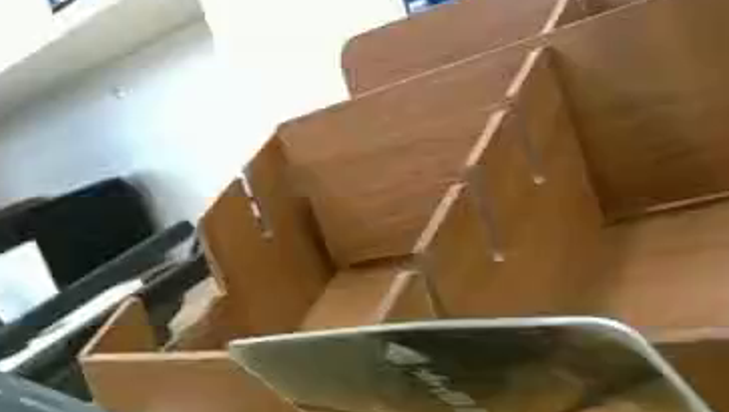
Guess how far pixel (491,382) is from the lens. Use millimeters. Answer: 81 mm
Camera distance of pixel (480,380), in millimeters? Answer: 81 mm
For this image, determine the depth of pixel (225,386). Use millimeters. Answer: 189 mm
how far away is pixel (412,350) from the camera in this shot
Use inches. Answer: 3 in
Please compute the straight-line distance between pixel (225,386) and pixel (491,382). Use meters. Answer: 0.12 m
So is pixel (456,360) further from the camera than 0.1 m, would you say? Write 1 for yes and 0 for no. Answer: 0
